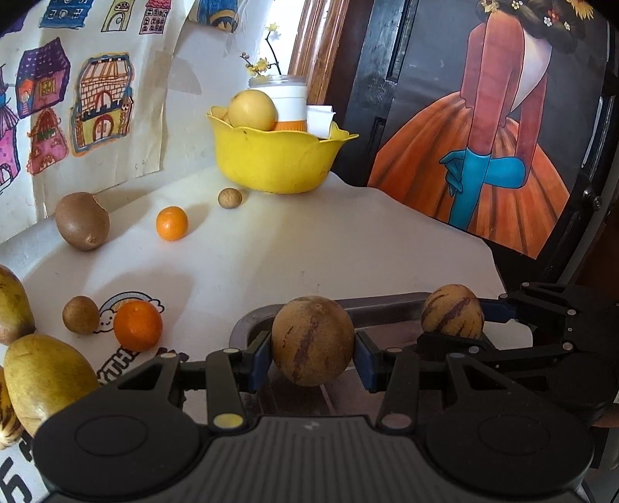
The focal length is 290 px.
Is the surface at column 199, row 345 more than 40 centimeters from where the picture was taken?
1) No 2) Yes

1)

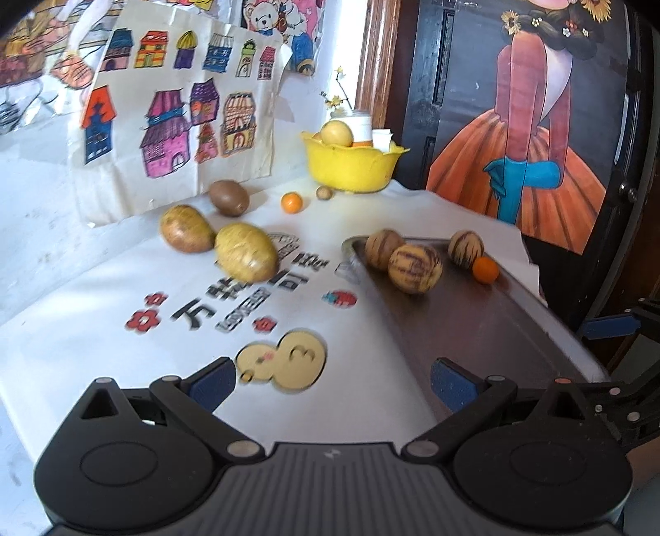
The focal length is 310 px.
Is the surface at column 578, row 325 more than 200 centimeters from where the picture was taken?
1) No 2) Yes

1)

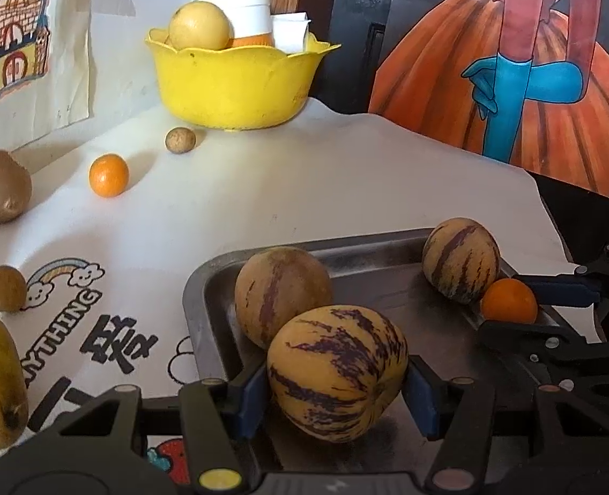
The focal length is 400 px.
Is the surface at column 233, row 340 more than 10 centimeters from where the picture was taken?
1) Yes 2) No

1)

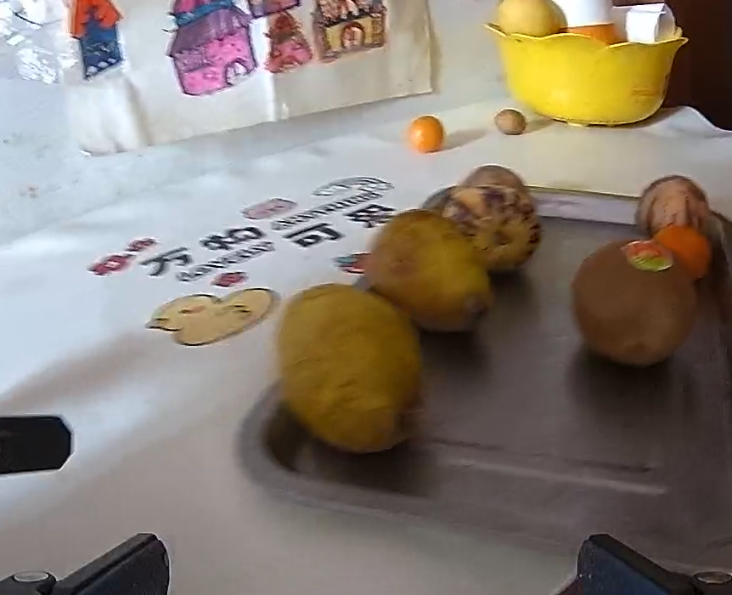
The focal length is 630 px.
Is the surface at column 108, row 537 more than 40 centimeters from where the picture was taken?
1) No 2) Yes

1)

